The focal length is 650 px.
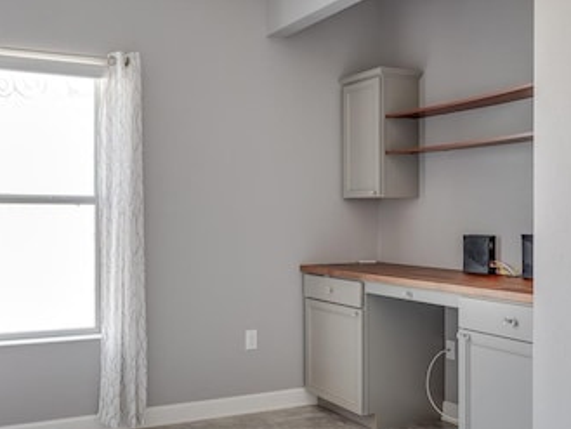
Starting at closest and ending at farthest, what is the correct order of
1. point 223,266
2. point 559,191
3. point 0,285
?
point 559,191, point 0,285, point 223,266

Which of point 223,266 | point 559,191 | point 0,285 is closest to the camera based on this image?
point 559,191

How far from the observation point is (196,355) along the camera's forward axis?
3.84 metres

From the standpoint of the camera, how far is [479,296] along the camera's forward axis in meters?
2.95

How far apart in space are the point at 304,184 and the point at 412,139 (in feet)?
2.37

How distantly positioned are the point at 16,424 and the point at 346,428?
1824 mm

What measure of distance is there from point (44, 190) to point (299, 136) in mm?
1666

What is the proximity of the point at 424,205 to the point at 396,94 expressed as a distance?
2.33 ft

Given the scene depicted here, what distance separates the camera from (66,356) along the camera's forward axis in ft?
11.2

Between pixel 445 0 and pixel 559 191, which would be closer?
pixel 559 191

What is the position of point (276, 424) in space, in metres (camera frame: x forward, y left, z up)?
(3.80, 0.06, -1.21)

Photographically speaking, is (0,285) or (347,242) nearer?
(0,285)

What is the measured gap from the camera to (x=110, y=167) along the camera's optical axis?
343 centimetres

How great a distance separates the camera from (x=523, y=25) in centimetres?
356

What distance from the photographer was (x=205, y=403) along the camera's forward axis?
3859 mm

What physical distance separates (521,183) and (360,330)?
3.79 ft

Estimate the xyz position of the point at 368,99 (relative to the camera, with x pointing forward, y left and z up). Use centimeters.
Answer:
(416, -51, 72)

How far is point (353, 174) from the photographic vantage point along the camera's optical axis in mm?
4288

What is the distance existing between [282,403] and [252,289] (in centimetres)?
75

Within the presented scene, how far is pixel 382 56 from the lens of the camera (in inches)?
177

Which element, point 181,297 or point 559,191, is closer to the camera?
point 559,191

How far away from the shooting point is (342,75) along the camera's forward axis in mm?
4371

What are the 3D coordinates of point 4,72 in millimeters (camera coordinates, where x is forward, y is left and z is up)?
(3241, 1490, 757)
